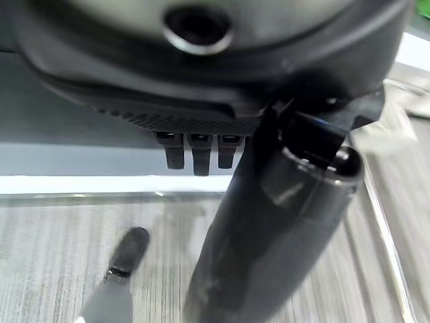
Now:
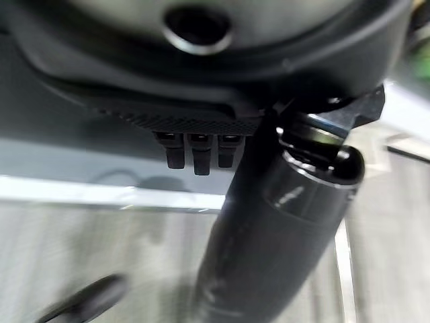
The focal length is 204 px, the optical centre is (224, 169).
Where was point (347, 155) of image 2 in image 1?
on the gripper
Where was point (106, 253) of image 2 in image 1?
[159, 233]
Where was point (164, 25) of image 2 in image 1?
on the gripper
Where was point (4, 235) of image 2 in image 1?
[75, 218]
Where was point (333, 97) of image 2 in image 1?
on the gripper
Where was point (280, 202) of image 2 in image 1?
on the gripper
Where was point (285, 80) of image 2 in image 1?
on the gripper
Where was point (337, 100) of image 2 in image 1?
on the gripper
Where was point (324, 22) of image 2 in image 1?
on the gripper
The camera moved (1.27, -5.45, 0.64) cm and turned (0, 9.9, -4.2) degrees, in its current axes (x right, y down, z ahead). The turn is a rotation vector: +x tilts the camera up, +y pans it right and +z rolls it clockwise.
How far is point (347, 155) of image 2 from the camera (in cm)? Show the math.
Same point in image 1: it moves with the camera, so can't triangulate
Depth ≈ 6.3 cm
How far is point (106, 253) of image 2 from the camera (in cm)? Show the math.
Same point in image 1: (159, 233)
Lens distortion: small
Without the rotation = (159, 233) rotated by (0, -9.9, 4.2) degrees = (112, 231)
Disparity in y = 231 - 253 = -22 px
Pixels from centre = 231 - 169 = 62 px
Depth = (focal length · move down - pixels from centre · move ahead) / disparity = (204 · (-5.45) - 62 · 0.64) / (-22) = (-1111.8 - 39.68) / (-22) = -1151.48 / (-22) = 52.3 cm
